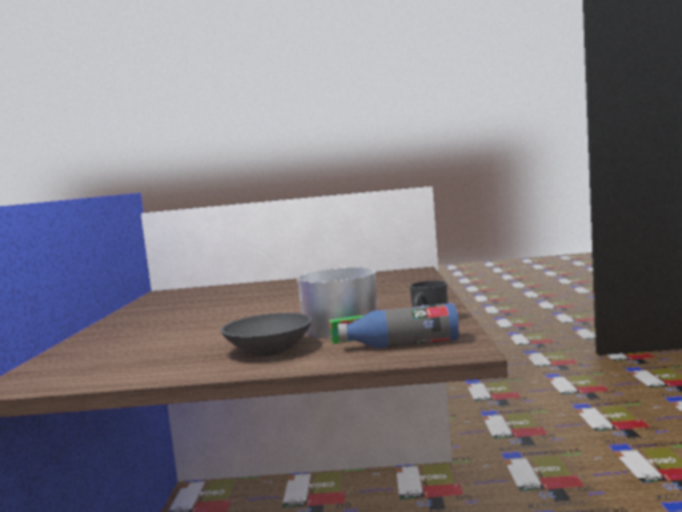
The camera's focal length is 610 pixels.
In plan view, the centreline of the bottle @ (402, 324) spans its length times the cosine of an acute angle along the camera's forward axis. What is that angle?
89 deg

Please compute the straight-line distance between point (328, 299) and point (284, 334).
5.3 inches

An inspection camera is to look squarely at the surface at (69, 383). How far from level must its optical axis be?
90 deg

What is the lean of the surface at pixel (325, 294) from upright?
0 deg

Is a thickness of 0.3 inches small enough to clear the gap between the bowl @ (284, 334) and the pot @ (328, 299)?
Yes

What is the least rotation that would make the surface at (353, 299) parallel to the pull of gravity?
0 deg

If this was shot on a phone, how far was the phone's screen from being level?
82 deg

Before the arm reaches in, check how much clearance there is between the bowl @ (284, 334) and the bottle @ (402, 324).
2.0 inches

